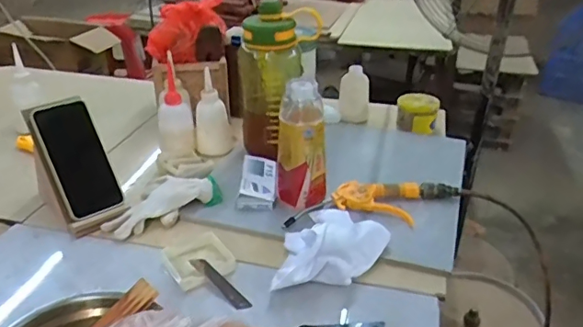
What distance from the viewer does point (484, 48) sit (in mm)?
1405

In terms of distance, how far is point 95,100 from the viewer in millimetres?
1094

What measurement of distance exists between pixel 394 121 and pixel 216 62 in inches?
15.06

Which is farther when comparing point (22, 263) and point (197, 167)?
point (197, 167)

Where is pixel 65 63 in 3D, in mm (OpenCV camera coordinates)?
(-1026, -454, 2335)

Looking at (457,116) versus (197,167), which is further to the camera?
(457,116)

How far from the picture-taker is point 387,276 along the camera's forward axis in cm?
67.3

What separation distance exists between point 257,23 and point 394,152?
1.194 feet

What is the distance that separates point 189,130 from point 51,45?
1679 millimetres

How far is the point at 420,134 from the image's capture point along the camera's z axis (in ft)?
3.376

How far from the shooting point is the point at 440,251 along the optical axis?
69.8 cm

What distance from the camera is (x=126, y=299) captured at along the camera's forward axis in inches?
20.26

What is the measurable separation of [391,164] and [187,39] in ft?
1.482

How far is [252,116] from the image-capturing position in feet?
2.889

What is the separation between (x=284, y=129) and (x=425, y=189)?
24.4 centimetres

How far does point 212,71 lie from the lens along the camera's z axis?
1.019 metres

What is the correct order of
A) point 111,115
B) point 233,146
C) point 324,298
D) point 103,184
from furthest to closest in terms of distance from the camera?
point 111,115 → point 233,146 → point 103,184 → point 324,298

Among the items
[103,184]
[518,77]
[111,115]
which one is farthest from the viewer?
[518,77]

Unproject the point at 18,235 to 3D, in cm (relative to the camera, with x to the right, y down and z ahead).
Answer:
(-38.1, 10.1, 71.8)

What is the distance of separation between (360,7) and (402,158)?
4.846 ft

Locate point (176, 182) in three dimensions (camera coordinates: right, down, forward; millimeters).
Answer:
(-178, 29, 792)

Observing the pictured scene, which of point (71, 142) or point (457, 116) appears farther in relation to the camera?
point (457, 116)

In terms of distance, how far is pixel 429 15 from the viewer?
1299 mm
